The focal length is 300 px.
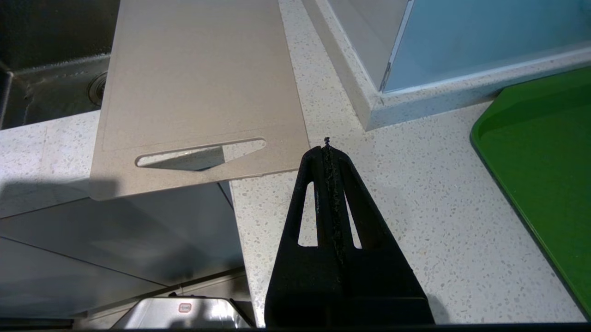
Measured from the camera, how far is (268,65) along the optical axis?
0.431 metres

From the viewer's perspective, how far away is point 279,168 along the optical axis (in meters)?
0.337

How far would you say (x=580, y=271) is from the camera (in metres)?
0.266

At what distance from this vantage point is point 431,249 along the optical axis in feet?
0.925

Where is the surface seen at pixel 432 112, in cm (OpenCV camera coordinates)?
(17.2, -6.9, 36.7)

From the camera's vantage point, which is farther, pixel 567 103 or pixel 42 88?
pixel 42 88

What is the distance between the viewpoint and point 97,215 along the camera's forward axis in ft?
1.352

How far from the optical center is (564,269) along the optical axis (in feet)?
0.872

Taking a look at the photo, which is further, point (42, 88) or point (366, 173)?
point (42, 88)

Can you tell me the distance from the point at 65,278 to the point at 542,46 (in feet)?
3.067

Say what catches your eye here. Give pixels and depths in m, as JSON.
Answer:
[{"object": "cutting board", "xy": [198, 83], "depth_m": 0.416}]

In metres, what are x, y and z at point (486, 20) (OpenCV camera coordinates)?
(0.180, -0.139, 0.274)

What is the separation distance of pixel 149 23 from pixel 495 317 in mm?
592

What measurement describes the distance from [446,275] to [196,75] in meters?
0.393

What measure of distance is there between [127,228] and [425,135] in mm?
456

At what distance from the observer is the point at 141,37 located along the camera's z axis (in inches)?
18.36

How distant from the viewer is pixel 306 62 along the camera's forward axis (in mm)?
439

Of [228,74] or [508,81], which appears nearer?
[508,81]
